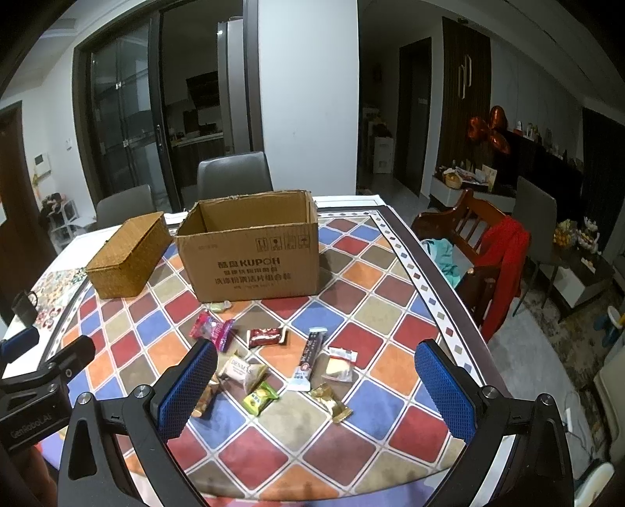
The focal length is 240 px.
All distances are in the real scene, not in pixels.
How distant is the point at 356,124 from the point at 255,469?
63.60 inches

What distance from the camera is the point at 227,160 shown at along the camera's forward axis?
1.076m

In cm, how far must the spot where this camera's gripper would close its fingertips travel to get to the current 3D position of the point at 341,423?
20.8

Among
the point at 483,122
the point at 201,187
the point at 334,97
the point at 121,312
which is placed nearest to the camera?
the point at 121,312

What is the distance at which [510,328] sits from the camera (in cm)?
113.8

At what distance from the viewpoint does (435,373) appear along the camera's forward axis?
0.086 metres

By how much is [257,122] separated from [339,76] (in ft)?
1.883

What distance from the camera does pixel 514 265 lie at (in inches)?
20.29

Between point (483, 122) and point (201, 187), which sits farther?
point (483, 122)

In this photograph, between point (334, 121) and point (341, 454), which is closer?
point (341, 454)

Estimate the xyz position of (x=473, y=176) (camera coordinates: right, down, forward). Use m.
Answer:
(1.638, -0.958, 1.992)

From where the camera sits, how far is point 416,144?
8.534ft

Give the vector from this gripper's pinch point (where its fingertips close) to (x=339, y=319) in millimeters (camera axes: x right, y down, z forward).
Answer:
(38, 49, 267)

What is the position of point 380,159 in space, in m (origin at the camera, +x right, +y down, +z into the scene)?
(0.981, -1.659, 3.315)

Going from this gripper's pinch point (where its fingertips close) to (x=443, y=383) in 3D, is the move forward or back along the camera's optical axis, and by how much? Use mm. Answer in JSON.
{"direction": "back", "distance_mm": 51}

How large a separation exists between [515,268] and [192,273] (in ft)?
2.606

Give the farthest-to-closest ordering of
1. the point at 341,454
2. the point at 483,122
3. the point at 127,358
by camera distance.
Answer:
1. the point at 483,122
2. the point at 127,358
3. the point at 341,454

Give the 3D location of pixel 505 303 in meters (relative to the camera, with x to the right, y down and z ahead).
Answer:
(0.582, 0.107, 0.567)

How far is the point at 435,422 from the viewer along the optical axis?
242 mm

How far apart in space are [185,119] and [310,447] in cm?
425.2

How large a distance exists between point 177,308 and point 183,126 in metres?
3.926

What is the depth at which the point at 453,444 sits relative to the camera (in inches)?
8.31

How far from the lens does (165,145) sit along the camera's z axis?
4.227ft

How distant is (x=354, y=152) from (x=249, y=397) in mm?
1508

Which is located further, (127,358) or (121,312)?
(121,312)

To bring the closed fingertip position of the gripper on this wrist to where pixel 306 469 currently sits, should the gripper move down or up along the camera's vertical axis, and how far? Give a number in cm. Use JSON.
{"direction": "down", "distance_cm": 19.9}

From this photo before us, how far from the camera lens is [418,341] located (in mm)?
352
